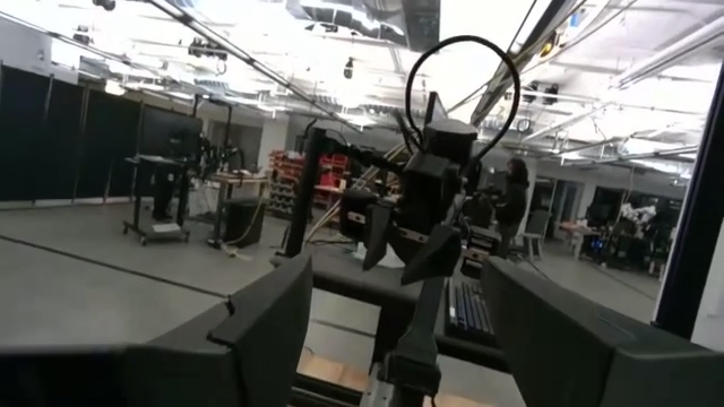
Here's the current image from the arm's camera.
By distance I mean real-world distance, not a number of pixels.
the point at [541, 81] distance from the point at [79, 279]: 18 feet.
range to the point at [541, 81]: 16 feet.
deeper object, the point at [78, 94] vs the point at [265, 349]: The point at [78, 94].
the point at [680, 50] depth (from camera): 11 feet.
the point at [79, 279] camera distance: 9 feet.
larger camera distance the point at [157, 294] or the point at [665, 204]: The point at [665, 204].
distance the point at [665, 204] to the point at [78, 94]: 26 feet.
